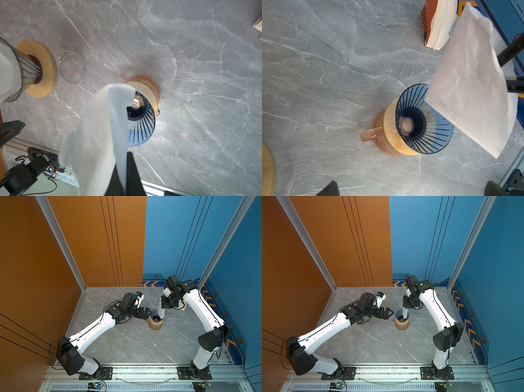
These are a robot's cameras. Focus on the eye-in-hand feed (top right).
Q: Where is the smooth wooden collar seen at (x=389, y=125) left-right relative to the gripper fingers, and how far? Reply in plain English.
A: 3.5 cm to the left, roughly.
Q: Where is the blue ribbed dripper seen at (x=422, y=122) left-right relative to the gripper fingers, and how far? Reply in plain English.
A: 1.9 cm to the right, roughly.
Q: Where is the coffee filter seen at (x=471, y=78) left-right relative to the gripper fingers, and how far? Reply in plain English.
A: 5.6 cm to the right, roughly.
